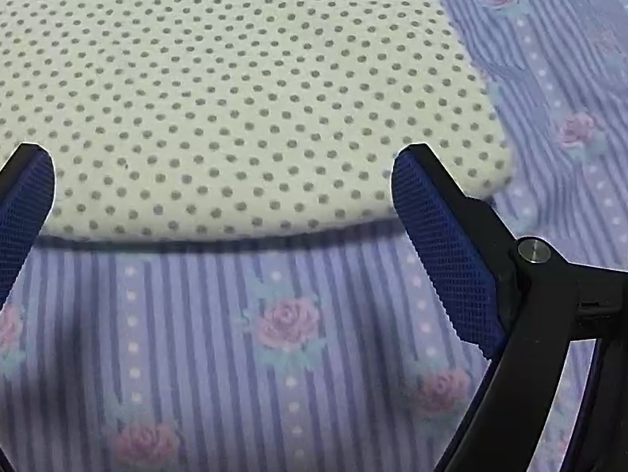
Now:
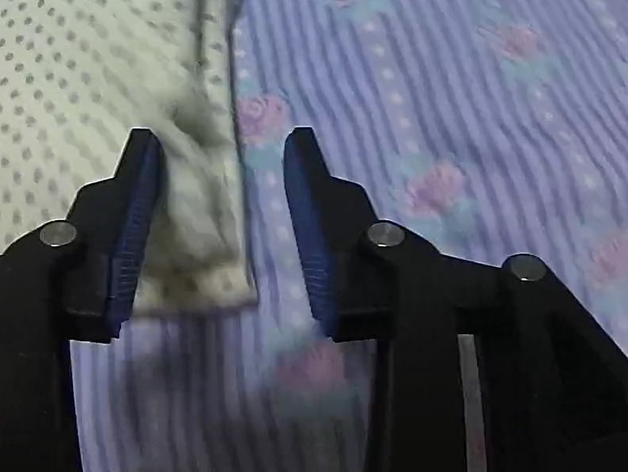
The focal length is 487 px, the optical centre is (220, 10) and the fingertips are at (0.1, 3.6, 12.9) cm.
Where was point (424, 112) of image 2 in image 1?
[563, 79]
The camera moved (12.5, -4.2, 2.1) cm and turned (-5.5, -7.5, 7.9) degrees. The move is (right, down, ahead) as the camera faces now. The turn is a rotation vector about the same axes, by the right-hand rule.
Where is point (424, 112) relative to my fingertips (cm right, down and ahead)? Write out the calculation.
Match in image 1: (563, 79)
Lens distortion: too large to triangulate
Estimated depth ~ 14.8 cm
Right of the camera ~ 6.7 cm
Down from the camera ~ 3.4 cm
From the fingertips = (right, down, depth) - fingertips = (6.7, 3.4, 14.8) - (0.1, 3.6, 12.9) = (6.6, -0.2, 1.9) cm
If I closed now, would that point be between the fingertips? no
